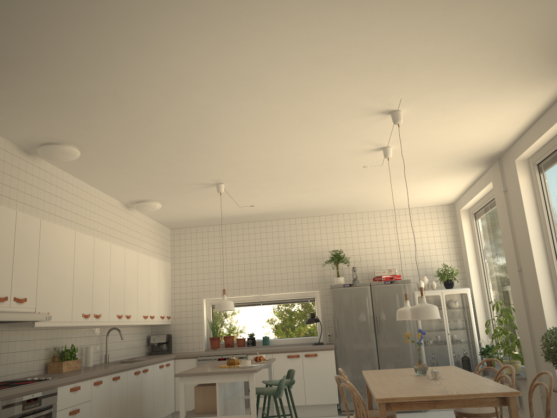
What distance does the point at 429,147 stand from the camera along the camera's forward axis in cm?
488

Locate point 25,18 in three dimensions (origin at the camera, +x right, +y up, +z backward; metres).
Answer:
(-1.33, 0.98, -2.53)

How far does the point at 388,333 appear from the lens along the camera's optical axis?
670cm

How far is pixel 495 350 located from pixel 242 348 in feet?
11.7

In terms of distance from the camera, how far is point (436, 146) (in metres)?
4.86

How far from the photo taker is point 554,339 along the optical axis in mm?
4151

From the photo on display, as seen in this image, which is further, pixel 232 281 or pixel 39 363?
pixel 232 281

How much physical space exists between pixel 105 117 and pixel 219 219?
3.86m

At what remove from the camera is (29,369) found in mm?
4563

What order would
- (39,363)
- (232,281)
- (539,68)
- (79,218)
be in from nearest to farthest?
(539,68) < (39,363) < (79,218) < (232,281)

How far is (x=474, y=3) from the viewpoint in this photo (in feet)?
8.71

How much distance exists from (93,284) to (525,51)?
459cm

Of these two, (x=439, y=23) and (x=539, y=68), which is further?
(x=539, y=68)

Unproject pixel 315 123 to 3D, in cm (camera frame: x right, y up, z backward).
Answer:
(32, 70, -411)

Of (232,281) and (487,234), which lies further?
(232,281)

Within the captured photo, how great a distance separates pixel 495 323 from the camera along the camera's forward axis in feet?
21.8

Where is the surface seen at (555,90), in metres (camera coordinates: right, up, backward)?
(2.17, 0.90, -3.78)

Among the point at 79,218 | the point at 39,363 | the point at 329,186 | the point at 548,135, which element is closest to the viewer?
the point at 548,135

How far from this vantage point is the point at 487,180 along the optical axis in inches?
232

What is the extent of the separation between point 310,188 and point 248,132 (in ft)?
6.64

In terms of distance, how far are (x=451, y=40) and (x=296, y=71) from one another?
994mm

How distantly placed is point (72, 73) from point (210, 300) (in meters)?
5.24

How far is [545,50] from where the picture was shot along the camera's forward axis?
319 cm
